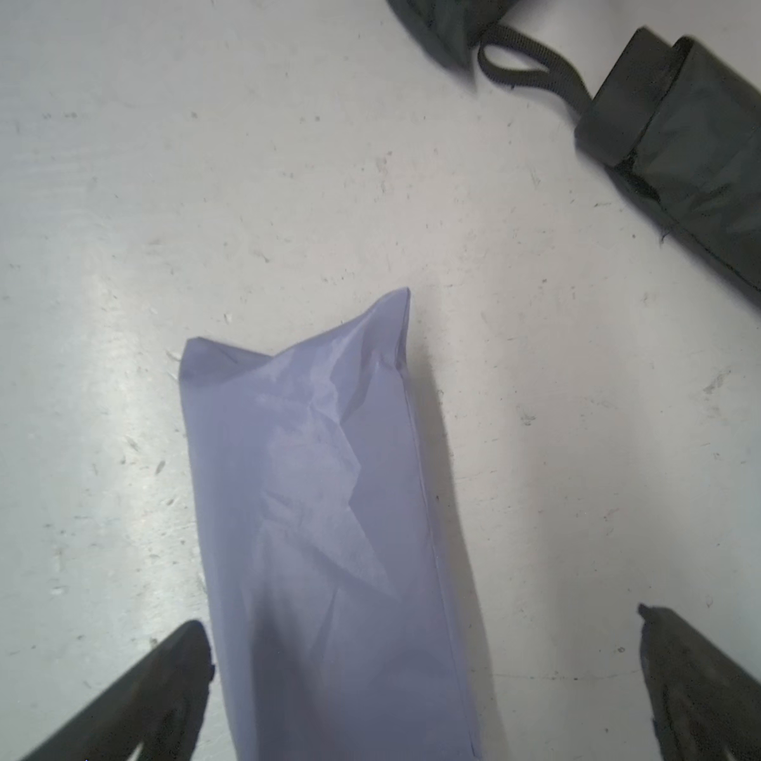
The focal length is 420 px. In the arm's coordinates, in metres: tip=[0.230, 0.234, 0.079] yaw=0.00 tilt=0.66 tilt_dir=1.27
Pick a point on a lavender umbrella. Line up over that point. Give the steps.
Lavender umbrella: pixel (316, 513)
Where the gripper would land: (370, 603)
Gap right in the picture ≈ -0.016 m
Gap up in the picture ≈ 0.023 m
Picture right, in the arm's axes = (cos(yaw), sin(yaw)) = (cos(0.00), sin(0.00)) = (1.000, 0.000)
Picture up, in the arm's axes = (-sin(yaw), cos(yaw)) = (0.000, 1.000)
Move = gap right × picture right + gap up × picture up = -0.016 × (1.000, 0.000) + 0.023 × (0.000, 1.000) = (-0.016, 0.023) m
Goal = tip + move = (0.230, 0.234) + (-0.016, 0.023) = (0.214, 0.257) m
Distance to move = √((-0.016)² + 0.023²) = 0.028 m
Lined up before the move (within 0.02 m)? 0.028 ≥ 0.02, so no
